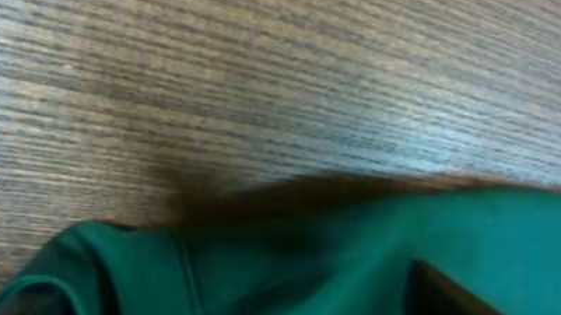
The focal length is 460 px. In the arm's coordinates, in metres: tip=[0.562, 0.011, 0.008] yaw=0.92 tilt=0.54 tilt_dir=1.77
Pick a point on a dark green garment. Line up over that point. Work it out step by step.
Dark green garment: pixel (269, 296)
Going straight down, the gripper lands at: (222, 258)
Error right in the image ≈ 0.012 m
Error up in the image ≈ -0.011 m
Image right, in the arm's axes = (cos(yaw), sin(yaw)) = (cos(0.92), sin(0.92)) = (0.606, 0.796)
Image up, in the arm's axes = (-sin(yaw), cos(yaw)) = (-0.796, 0.606)
Move = error right × image right + error up × image up = 0.012 × (0.606, 0.796) + (-0.011) × (-0.796, 0.606) = (0.016, 0.003) m
New position = tip + move = (0.562, 0.011) + (0.016, 0.003) = (0.578, 0.014) m
Length of the move = √(0.016² + 0.003²) = 0.016 m
Lined up to begin with (within 0.02 m)? 0.016 < 0.02, so yes
